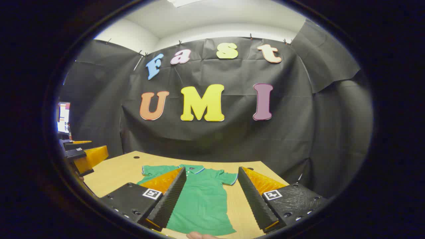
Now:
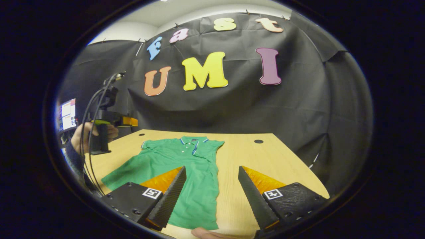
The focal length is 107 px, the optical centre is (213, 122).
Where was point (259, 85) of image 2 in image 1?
[252, 120]
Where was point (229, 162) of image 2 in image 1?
[228, 186]
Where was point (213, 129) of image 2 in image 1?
[207, 157]
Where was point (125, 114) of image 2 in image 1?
[117, 132]
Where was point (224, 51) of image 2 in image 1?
[224, 84]
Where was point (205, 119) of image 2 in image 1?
[200, 148]
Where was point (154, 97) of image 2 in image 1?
[150, 122]
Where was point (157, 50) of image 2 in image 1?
[157, 69]
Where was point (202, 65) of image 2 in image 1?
[200, 96]
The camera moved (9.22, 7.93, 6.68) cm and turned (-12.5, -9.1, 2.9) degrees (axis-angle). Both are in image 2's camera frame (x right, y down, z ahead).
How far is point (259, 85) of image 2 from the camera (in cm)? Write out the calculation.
Same point in image 1: (252, 120)
Lens distortion: too large to triangulate
Depth by eye ~ 58.3 cm
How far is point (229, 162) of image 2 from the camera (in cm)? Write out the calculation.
Same point in image 1: (228, 186)
Lens distortion: too large to triangulate
Depth by eye ~ 38.2 cm
